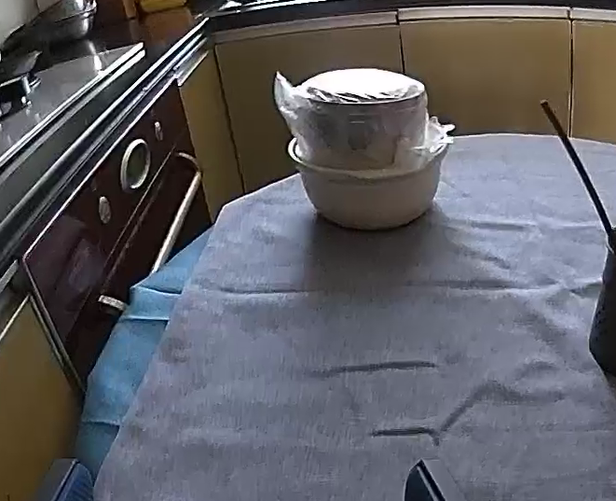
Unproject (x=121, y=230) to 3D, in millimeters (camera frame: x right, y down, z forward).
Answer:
(-212, -25, 632)

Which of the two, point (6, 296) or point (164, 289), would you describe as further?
point (164, 289)

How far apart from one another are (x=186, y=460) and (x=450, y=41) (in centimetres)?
113.9

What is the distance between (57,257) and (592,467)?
0.471 m

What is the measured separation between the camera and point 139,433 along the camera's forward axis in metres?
0.415

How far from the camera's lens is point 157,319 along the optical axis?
0.532m

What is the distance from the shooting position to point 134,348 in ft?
1.640

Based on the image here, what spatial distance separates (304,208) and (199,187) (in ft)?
0.988

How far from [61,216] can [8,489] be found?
25.2 centimetres

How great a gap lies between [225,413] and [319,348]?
101 millimetres

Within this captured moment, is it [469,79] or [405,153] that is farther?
[469,79]

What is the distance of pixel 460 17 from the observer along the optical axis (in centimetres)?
120.7

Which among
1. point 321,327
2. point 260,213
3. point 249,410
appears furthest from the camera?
point 260,213

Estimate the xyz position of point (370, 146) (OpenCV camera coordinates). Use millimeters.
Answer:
(64, -106, 578)

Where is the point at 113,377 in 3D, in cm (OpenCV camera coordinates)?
(-17.0, 10.9, 47.1)

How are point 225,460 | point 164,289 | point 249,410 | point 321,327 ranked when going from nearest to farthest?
1. point 225,460
2. point 249,410
3. point 321,327
4. point 164,289

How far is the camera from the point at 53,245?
478 millimetres

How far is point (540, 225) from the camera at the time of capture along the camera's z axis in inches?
24.16

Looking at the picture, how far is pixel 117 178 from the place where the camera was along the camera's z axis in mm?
640

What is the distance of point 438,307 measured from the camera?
511 millimetres

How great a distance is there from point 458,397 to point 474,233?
0.246 meters

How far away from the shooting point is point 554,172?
2.401ft
